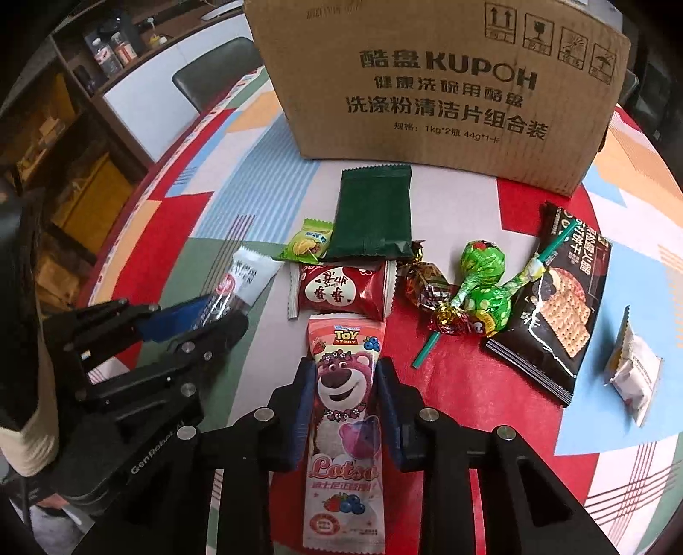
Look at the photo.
estimated depth of the spot at (x=508, y=146)	128 millimeters.
the spot at (x=144, y=223) camera depth	234 millimeters.
z offset the spot at (x=534, y=215) from the spot at (x=269, y=445)	77 millimeters.
nearest to cam (the spot at (x=556, y=392)|the spot at (x=226, y=359))	The spot at (x=556, y=392).
the spot at (x=325, y=319) depth value	130 millimeters.
